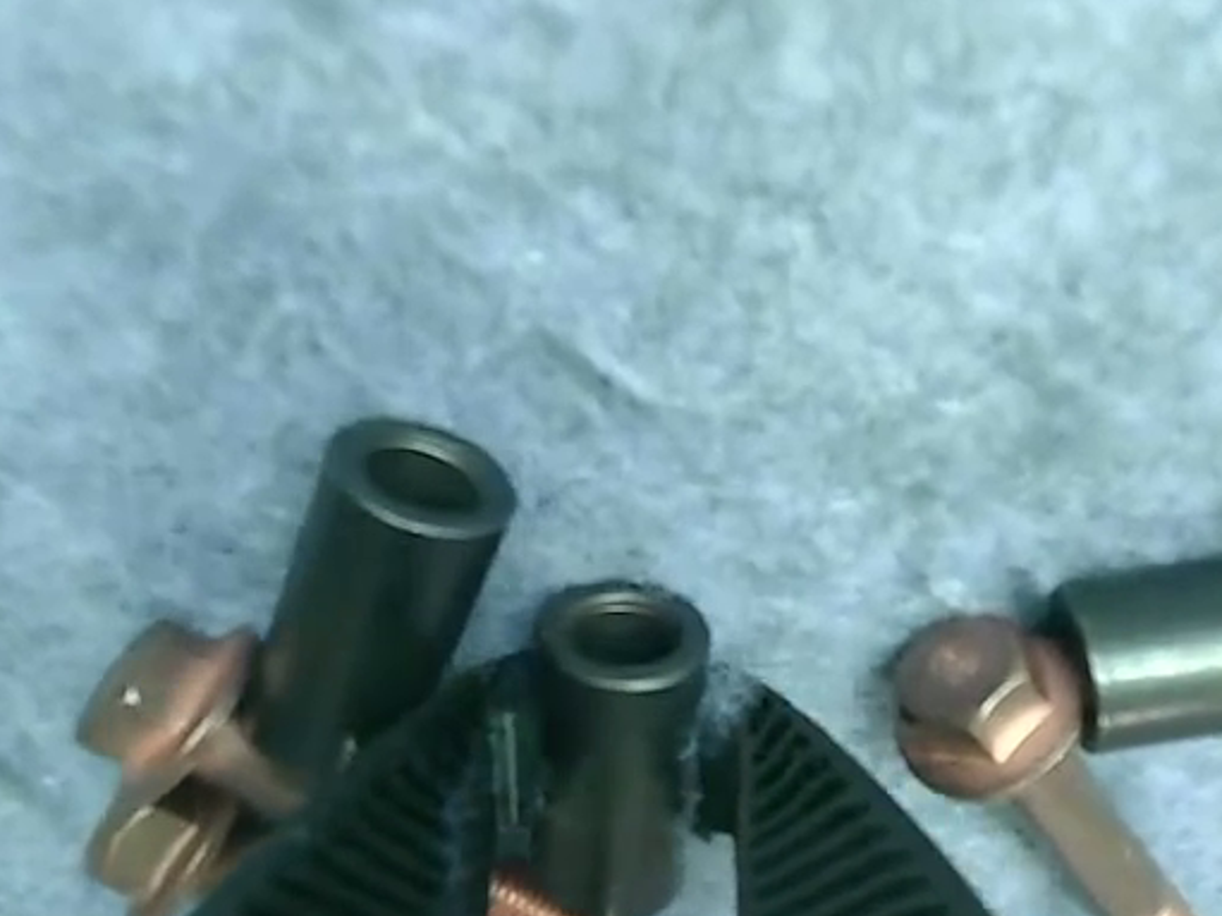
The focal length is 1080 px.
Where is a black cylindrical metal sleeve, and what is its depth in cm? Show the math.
Location: (620, 644)
Opposite edges: (547, 753), (688, 755)
Size in the image = sqrt((688 - 547)^2 + (755 - 753)^2) = 141 px
Actual size ≈ 1.4 cm
Distance from the camera = focal length * actual size / size in the image = 1080 * 1.4 / 141 = 10.7 cm
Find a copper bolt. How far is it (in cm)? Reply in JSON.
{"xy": [986, 689], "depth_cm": 10.7}
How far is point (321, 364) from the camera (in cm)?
10.3
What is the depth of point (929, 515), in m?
0.11
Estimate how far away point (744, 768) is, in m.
0.11
